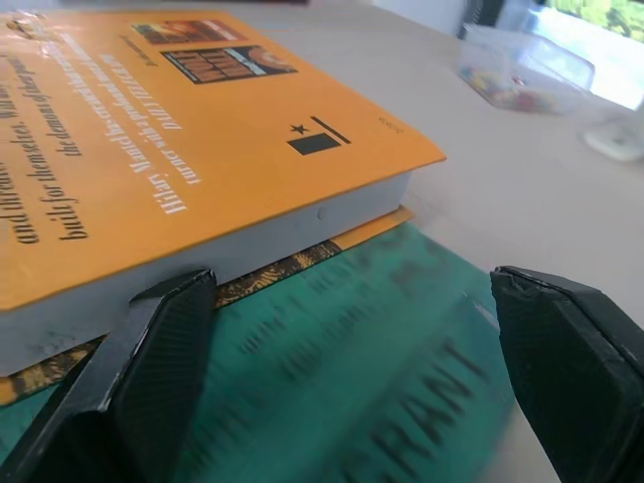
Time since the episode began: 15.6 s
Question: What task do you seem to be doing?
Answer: Handling stacked books

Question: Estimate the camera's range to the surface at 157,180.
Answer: 10.2 centimeters.

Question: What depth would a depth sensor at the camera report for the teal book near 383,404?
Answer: 9.7 centimeters.

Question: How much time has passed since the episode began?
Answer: 15.6 seconds have passed since the episode began.

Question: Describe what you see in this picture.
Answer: An orange book lies on top of a green book on a pale table, with two dark gripper fingers in the foreground and a clear plastic container in the blurry background.

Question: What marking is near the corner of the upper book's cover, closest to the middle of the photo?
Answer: There is a small black logo with a star, a rectangle and a slanted line.

